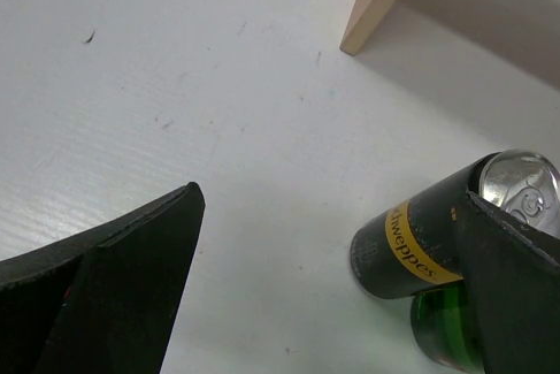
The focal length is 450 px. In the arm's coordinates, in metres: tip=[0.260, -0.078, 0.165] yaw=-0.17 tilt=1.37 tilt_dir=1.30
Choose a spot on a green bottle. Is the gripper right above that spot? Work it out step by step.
Green bottle: at (444, 330)
Where the gripper would land: (230, 277)
Offset right in the picture: about 0.126 m
Offset up in the picture: about -0.028 m
Picture right, in the arm's axes = (cos(yaw), sin(yaw)) = (cos(-0.17), sin(-0.17)) = (0.986, -0.169)
Picture up, in the arm's axes = (-sin(yaw), cos(yaw)) = (0.169, 0.986)
Move = offset right * picture right + offset up * picture up = 0.126 * (0.986, -0.169) + (-0.028) * (0.169, 0.986) = (0.120, -0.049) m
Target = tip + move = (0.260, -0.078) + (0.120, -0.049) = (0.380, -0.127) m
Length of the move = sqrt(0.120^2 + (-0.049)^2) = 0.130 m
Lined up (within 0.02 m)? 0.130 >= 0.02, so no
